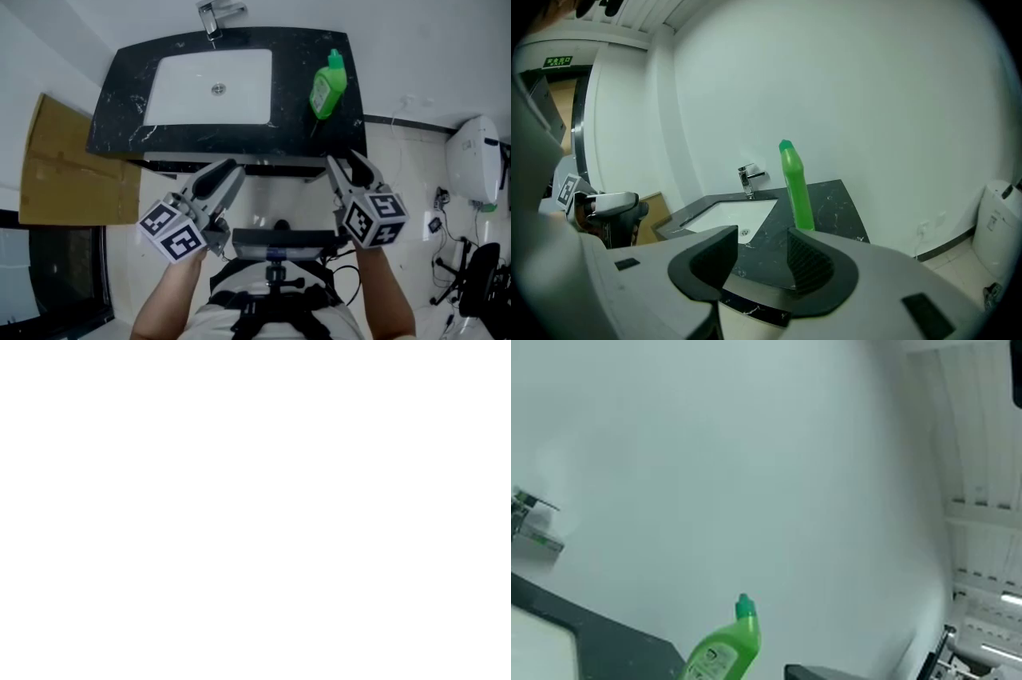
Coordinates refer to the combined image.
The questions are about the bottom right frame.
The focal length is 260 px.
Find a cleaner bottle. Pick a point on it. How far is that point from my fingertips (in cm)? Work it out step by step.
Where the fingertips would meet: at (768, 665), depth ≈ 11.0 cm
Cleaner bottle: at (724, 653), depth ≈ 35.7 cm
Ahead = object depth - fingertip depth = 35.7 - 11.0 = 24.7 cm
Right of the fingertips ≈ -4.5 cm
Down from the fingertips ≈ 10.2 cm
Distance = √(ahead² + right² + down²) = √(24.7² + (-4.5)² + 10.2²) = 27.1 cm
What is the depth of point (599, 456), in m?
0.516
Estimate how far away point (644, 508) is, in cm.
60.5
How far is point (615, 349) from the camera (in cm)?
46.8
